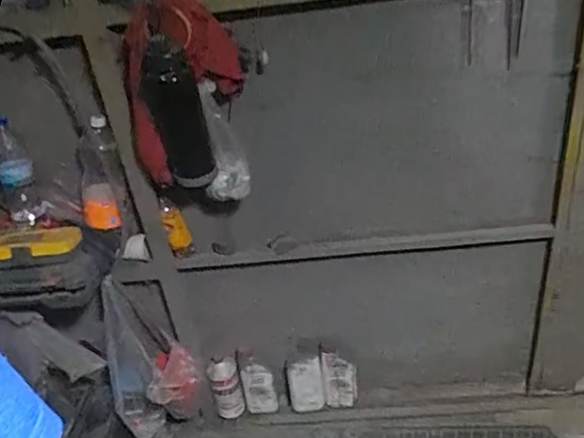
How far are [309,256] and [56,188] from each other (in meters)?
0.596

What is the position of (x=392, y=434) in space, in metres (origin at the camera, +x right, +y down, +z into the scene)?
(0.270, 0.581, 1.435)

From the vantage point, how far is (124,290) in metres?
1.307

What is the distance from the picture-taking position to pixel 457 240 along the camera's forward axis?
4.190 feet

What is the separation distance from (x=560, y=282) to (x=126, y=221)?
3.524 ft

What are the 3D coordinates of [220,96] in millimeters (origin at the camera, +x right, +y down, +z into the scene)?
(-144, -247, 1080)

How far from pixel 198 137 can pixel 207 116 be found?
2.44 inches

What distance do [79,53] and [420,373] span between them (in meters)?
1.162

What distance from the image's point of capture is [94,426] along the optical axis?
1.281 metres

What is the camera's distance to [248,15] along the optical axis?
107.7cm

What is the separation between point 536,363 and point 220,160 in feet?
3.430

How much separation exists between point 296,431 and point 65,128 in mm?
970

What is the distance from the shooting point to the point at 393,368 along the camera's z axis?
1.485 m

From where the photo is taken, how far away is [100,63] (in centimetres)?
102.7

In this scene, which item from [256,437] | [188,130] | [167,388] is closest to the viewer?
[188,130]

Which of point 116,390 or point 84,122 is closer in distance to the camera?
point 84,122

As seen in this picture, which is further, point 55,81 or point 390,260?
point 390,260

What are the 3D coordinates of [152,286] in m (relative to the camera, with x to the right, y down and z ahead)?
(-0.350, 0.169, 1.349)

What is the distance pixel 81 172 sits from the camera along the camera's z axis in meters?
1.152

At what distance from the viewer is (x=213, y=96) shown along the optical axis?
1.057 meters

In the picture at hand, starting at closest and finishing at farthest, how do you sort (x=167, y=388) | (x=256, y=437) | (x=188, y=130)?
1. (x=188, y=130)
2. (x=167, y=388)
3. (x=256, y=437)

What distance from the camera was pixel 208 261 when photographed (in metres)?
1.291
